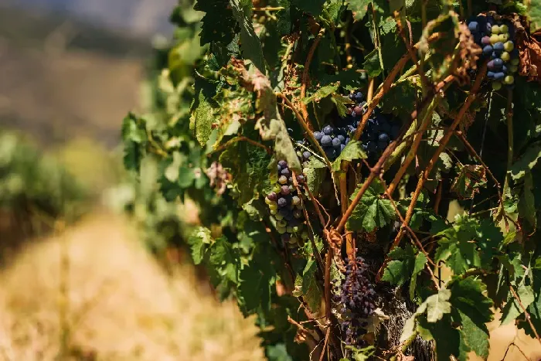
- Find the depth of the green leaf located at (202, 120).
- 1.35 m.
- What width must the gripper clear to close on the grape stem located at (435, 159)?
- 0.01 m.
- How much distance lies between the green leaf located at (202, 120) and the bunch of grapes located at (355, 302), point to point?
- 0.40 m.
- Jaw opening for the bunch of grapes located at (355, 302)?
- 0.07 m.
- how long the bunch of grapes located at (355, 302) in real life
- 0.15 m.
- How long does the green leaf located at (202, 120) measure from end to end?
- 0.09 m.
